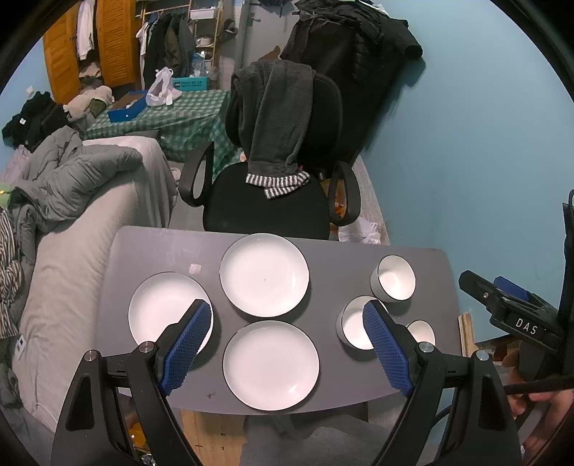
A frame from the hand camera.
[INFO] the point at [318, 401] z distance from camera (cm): 34.9
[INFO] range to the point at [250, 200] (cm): 80.7
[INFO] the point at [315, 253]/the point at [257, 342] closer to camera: point at [257, 342]
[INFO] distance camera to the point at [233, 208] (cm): 77.7
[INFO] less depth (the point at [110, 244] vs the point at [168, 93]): point at [110, 244]
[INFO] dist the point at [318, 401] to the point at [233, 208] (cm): 66.1
